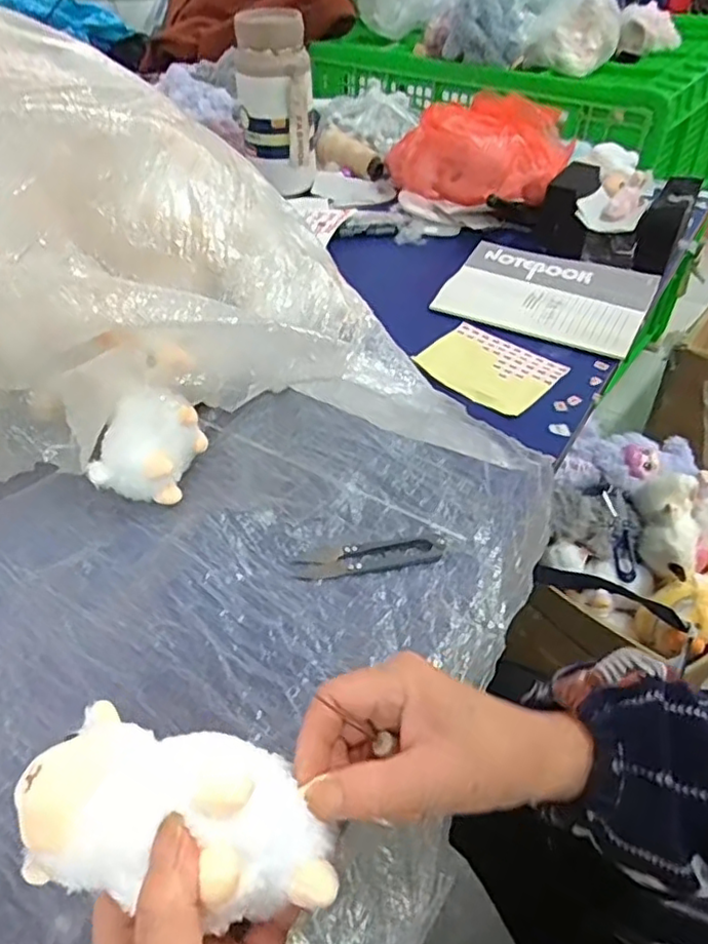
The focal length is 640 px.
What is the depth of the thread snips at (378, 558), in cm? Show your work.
Edge pixels: (296, 568), (445, 549)
Physical span ≈ 10.2 cm
Apparent span = √((445 - 296)² + (568 - 549)²) = 150 px
Depth = focal length · physical span / apparent span = 640 · 10.2 / 150 = 43.5 cm
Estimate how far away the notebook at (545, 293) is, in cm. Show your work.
Edge pixels: (453, 274), (643, 323)
Physical span ≈ 21.0 cm
Apparent span = √((643 - 453)² + (323 - 274)²) = 196 px
Depth = focal length · physical span / apparent span = 640 · 21.0 / 196 = 68.6 cm
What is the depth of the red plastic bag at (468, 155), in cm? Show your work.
Edge pixels: (388, 151), (573, 150)
Physical span ≈ 23.7 cm
Apparent span = √((573 - 388)² + (151 - 150)²) = 185 px
Depth = focal length · physical span / apparent span = 640 · 23.7 / 185 = 82.0 cm
